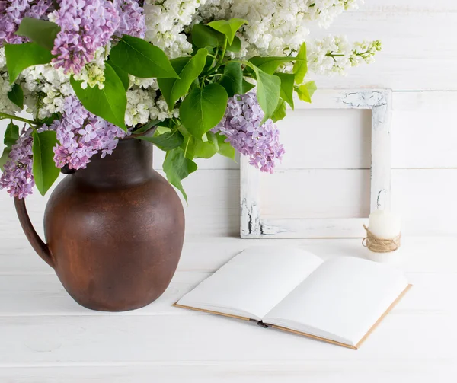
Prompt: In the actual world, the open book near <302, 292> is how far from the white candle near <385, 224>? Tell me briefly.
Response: About 0.22 metres, straight-line.

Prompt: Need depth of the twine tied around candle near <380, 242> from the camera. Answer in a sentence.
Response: The depth is 1.44 metres.

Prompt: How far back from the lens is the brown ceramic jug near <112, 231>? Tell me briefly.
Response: Looks like 1.21 metres.

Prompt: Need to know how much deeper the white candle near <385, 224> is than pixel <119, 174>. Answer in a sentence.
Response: It's 0.22 metres deeper.

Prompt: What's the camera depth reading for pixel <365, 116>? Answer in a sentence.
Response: The depth is 1.55 metres.

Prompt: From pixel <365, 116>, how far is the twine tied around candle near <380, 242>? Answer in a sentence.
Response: It comes to 0.22 metres.

